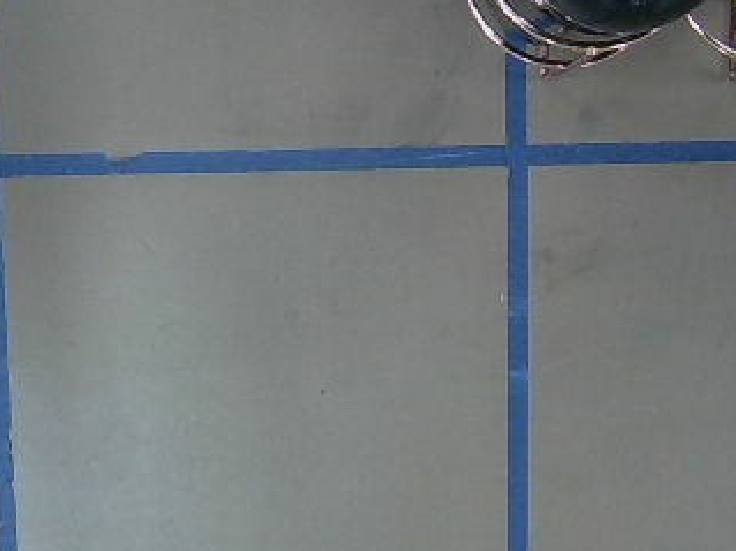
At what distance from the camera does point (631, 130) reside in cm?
49.8

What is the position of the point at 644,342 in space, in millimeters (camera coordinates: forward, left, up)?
(505, -131, -32)

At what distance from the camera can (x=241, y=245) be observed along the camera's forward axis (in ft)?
1.651

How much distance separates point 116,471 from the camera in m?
0.512

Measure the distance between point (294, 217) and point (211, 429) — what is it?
108 mm

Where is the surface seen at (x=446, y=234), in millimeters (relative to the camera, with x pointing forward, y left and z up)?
(502, -37, 19)

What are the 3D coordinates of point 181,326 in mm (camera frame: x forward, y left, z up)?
(506, 88, -24)

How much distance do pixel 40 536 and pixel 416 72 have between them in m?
0.283

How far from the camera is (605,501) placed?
51.1 centimetres

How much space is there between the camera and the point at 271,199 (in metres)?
0.502

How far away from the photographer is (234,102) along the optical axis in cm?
49.8

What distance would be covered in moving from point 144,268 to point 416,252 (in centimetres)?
12.7

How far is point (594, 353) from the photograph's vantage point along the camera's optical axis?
50.6 cm

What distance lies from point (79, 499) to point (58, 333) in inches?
3.16

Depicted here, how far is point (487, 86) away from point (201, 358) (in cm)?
18.4

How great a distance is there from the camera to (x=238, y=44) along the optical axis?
0.496 metres

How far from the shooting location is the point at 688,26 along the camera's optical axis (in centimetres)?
49.3

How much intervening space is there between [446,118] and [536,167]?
0.048m
